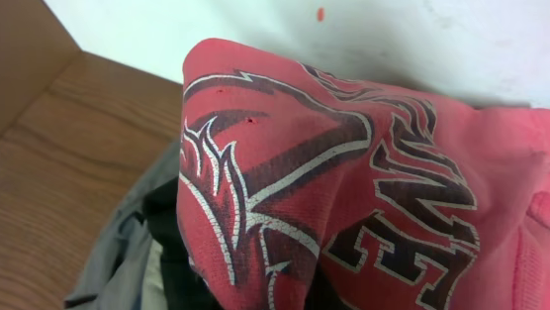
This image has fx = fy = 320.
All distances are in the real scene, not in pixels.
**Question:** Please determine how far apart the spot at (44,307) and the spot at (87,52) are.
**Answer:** about 13.9 inches

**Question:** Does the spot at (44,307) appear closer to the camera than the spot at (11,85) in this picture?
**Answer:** yes

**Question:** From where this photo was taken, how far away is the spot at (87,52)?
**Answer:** about 19.1 inches

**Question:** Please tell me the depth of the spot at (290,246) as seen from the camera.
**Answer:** about 3.1 inches

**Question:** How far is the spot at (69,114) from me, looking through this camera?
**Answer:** about 17.0 inches

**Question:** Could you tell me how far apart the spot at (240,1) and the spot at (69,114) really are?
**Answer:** about 12.0 inches

